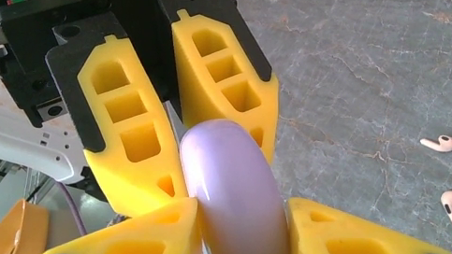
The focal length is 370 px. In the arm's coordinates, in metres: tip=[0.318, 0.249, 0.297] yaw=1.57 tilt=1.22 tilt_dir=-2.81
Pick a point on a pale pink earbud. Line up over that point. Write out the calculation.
Pale pink earbud: pixel (448, 144)
Where the gripper would land: (246, 215)
Gap right in the picture ≈ 0.004 m
Gap up in the picture ≈ 0.119 m
Picture right, in the arm's axes = (cos(yaw), sin(yaw)) = (cos(1.57), sin(1.57)) = (0.001, 1.000)
Picture up, in the arm's axes = (-sin(yaw), cos(yaw)) = (-1.000, 0.001)
Move = gap right × picture right + gap up × picture up = 0.004 × (0.001, 1.000) + 0.119 × (-1.000, 0.001) = (-0.119, 0.004) m
New position = tip + move = (0.318, 0.249) + (-0.119, 0.004) = (0.199, 0.253) m
Length of the move = √((-0.119)² + 0.004²) = 0.119 m
Already lined up (within 0.02 m)? 0.119 ≥ 0.02, so no
